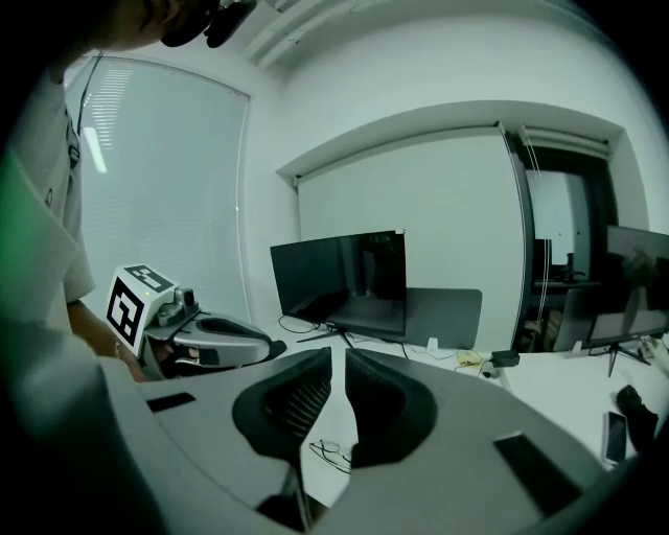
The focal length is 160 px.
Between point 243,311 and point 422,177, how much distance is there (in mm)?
1287

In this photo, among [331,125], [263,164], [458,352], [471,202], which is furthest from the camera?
[263,164]

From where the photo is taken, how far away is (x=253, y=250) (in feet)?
3.103

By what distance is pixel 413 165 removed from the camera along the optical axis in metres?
0.700

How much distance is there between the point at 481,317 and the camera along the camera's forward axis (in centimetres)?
46.4

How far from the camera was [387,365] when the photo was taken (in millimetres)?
79

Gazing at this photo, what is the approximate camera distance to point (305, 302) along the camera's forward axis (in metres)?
0.741

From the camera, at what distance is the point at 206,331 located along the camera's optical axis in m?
0.136

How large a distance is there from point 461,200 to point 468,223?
0.117 meters

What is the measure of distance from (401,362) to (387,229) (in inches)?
32.98

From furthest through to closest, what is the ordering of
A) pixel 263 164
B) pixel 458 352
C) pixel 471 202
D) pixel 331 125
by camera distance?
1. pixel 263 164
2. pixel 331 125
3. pixel 471 202
4. pixel 458 352

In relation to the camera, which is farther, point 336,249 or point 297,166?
point 297,166

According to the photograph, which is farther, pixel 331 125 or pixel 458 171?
pixel 331 125

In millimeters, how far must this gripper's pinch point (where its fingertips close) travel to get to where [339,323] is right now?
587

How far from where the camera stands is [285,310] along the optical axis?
32.75 inches

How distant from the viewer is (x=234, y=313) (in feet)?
2.788

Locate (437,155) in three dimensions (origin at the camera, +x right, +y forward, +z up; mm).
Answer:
(519, 625, 588)

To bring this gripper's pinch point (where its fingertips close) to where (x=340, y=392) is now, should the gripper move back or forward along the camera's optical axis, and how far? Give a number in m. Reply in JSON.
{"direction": "forward", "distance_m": 0.315}

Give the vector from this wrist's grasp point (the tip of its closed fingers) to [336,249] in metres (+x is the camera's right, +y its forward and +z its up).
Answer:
(0.007, 0.494, 0.131)

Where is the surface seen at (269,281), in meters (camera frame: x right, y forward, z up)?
(-0.454, 1.026, -0.082)

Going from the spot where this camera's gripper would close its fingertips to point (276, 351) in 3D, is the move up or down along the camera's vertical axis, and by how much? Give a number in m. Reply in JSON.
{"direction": "down", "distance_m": 0.303}

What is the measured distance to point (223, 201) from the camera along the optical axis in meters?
0.787

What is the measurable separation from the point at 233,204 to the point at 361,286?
90.5 centimetres

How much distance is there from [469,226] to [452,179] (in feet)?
0.811

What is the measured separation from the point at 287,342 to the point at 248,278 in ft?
1.547

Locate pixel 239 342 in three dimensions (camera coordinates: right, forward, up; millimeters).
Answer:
(-100, 141, -76)
